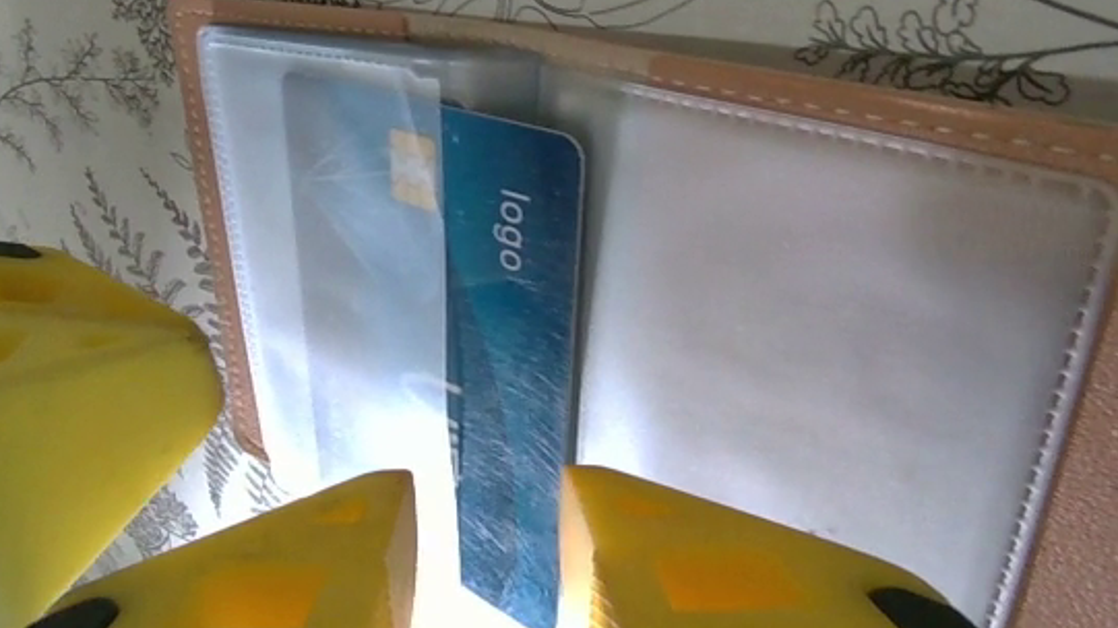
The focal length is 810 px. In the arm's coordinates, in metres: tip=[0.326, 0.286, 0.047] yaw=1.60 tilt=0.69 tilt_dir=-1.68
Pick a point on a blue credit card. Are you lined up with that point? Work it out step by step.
Blue credit card: pixel (515, 325)
Where the gripper would land, going straight down: (612, 399)
Error right in the image ≈ -0.014 m
Error up in the image ≈ 0.008 m
Image right, in the arm's axes = (cos(yaw), sin(yaw)) = (cos(1.60), sin(1.60)) = (-0.029, 1.000)
Image up, in the arm's axes = (-sin(yaw), cos(yaw)) = (-1.000, -0.029)
Move = error right × image right + error up × image up = -0.014 × (-0.029, 1.000) + 0.008 × (-1.000, -0.029) = (-0.008, -0.014) m
Target = tip + move = (0.326, 0.286) + (-0.008, -0.014) = (0.318, 0.272) m
Length of the move = √((-0.008)² + (-0.014)²) = 0.016 m
Lined up (within 0.02 m)? 0.016 < 0.02, so yes
